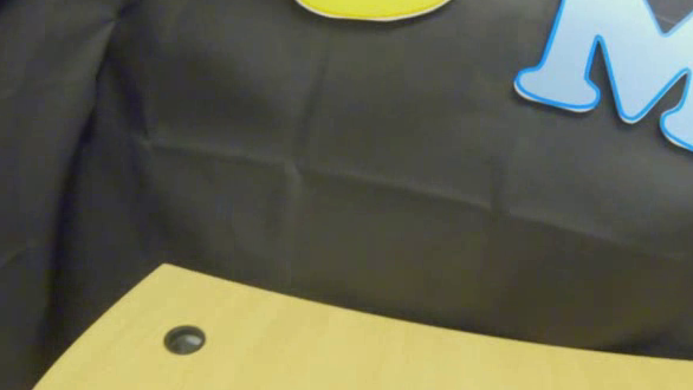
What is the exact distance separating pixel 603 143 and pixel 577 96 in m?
0.10

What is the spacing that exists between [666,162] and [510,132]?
275 mm

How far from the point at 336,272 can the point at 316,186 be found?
176 millimetres

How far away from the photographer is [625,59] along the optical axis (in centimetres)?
45.1

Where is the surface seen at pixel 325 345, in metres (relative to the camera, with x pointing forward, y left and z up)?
(0.465, 0.037, -0.223)

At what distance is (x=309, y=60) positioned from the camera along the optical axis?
0.64 meters

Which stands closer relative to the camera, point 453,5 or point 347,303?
point 453,5

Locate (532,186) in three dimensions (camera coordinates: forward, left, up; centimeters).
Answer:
(54.0, -29.0, 2.4)

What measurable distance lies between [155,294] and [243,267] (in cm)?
21.8

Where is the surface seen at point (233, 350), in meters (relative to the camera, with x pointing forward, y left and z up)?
(0.429, 0.157, -0.210)

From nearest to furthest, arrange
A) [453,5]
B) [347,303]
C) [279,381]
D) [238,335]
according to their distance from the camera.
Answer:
[279,381]
[238,335]
[453,5]
[347,303]

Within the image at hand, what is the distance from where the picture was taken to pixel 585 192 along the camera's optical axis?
509mm

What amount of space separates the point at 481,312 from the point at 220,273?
521mm

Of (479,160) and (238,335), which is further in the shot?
(479,160)

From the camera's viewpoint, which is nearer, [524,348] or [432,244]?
[524,348]

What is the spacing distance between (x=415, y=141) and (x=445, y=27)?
0.23 m

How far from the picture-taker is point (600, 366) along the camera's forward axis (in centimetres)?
43.3

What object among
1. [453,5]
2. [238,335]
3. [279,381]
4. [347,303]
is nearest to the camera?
[279,381]

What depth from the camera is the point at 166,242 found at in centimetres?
76.0

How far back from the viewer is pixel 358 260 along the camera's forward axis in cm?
64.6

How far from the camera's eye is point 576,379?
40.4cm

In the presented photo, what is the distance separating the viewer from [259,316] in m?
0.52

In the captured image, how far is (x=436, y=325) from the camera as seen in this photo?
0.61m
